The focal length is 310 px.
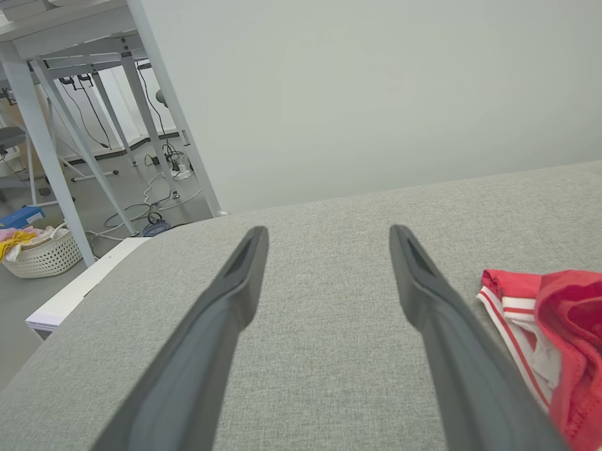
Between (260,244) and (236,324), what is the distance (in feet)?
0.090

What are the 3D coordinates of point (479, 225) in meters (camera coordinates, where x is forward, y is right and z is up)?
(0.321, 0.194, 0.001)

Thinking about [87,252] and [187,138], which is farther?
[87,252]

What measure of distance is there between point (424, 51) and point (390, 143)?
181 mm

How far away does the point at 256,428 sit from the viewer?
209mm

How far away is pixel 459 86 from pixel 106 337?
678mm

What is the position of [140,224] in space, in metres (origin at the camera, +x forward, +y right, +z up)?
(1.481, -0.760, 0.007)

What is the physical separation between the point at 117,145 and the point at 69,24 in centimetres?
220.1

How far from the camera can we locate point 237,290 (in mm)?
80

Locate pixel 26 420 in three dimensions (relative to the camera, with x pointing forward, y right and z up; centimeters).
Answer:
(26.3, -23.6, -16.8)

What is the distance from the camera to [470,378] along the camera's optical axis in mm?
61

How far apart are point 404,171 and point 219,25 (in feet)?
1.560

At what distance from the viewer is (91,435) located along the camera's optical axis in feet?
0.769

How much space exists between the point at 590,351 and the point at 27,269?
1.608 metres

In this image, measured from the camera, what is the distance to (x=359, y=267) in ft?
1.008

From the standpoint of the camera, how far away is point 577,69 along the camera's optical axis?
514mm

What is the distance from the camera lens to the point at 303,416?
207 millimetres

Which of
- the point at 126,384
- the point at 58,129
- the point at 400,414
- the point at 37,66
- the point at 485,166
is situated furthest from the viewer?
the point at 58,129

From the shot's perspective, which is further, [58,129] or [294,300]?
[58,129]

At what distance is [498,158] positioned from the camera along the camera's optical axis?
625 mm

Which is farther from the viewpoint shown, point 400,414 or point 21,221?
point 21,221

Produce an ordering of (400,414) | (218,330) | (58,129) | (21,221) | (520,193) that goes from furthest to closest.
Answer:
(58,129)
(21,221)
(520,193)
(400,414)
(218,330)

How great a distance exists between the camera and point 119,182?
2213 millimetres
